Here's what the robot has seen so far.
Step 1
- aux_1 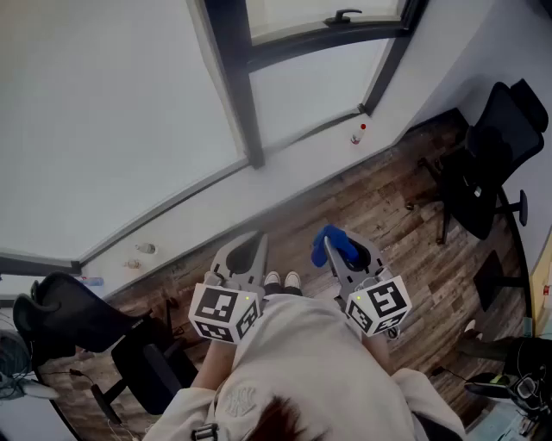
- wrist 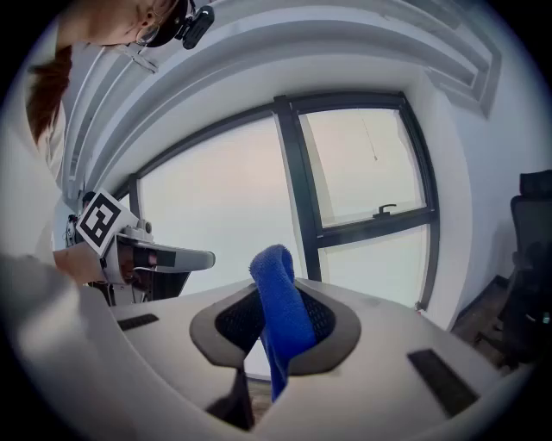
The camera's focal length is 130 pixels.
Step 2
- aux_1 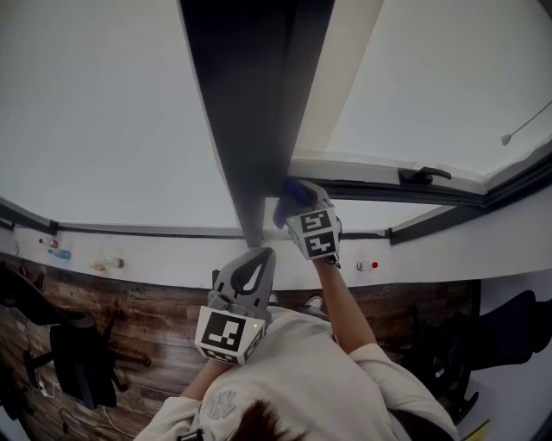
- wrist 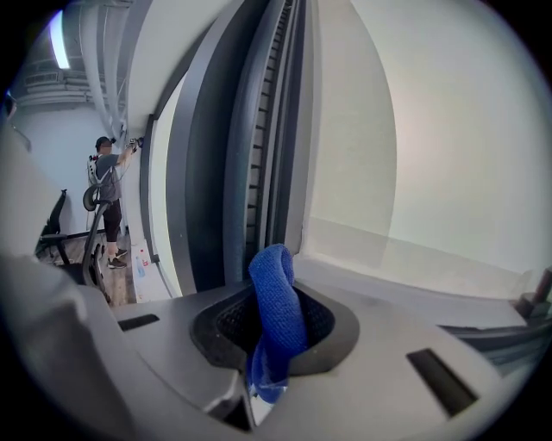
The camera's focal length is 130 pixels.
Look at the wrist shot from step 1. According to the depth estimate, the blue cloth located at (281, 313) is 2.6 inches from the camera.
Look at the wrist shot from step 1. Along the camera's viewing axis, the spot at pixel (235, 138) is 30.8 inches out.
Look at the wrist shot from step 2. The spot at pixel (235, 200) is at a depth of 3.5 inches.
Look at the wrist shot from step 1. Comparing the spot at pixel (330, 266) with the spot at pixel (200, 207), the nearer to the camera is the spot at pixel (330, 266).
